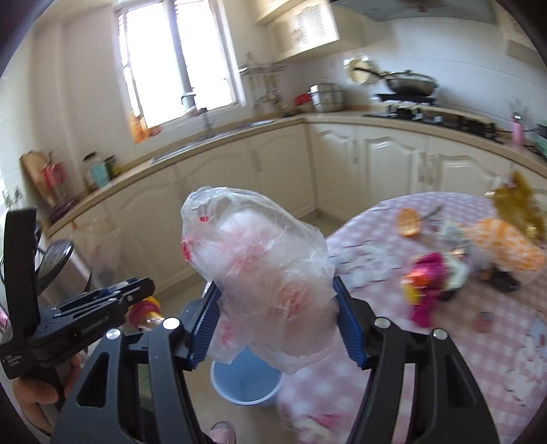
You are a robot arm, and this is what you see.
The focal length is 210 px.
Where along the depth axis is pixel (186, 137), counting from the camera? A rough figure will do.
137 centimetres
From where the camera stands, is pixel (219, 81) or pixel (221, 223) closer?
pixel (221, 223)
Looking at this photo, what's the depth of pixel (417, 307)? A rough figure will do.
16 centimetres
Compute the depth of pixel (298, 174) in camera coordinates. A rough figure will do.
137 centimetres
distance camera pixel (239, 271)
A rough figure will do.
11 centimetres
What's the range from the camera to pixel (231, 273)? A rough figure will do.
11 centimetres
Can you estimate how far pixel (239, 271) is from pixel (219, 81)? A rough figure will do.
192 centimetres
